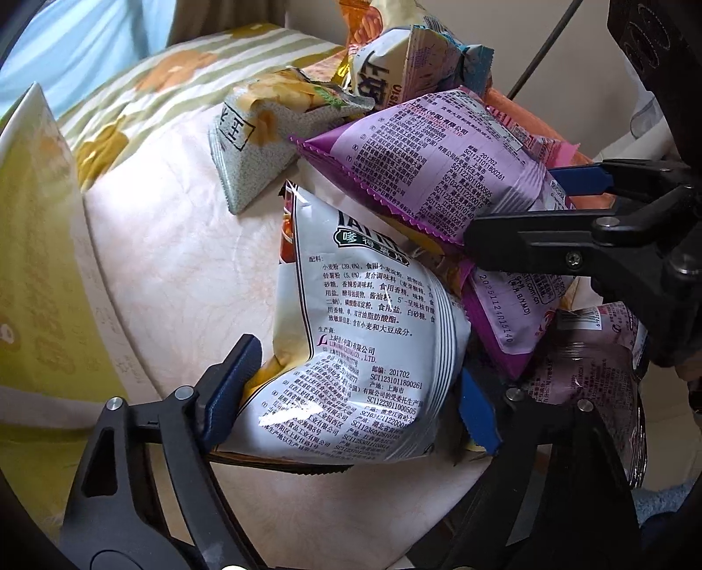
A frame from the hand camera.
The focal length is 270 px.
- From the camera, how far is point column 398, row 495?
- 11.0 cm
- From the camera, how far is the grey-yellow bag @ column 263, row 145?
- 15.2 cm
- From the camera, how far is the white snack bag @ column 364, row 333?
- 8.4 cm
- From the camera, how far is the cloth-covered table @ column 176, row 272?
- 14.4 cm
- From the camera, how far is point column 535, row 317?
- 9.1 cm
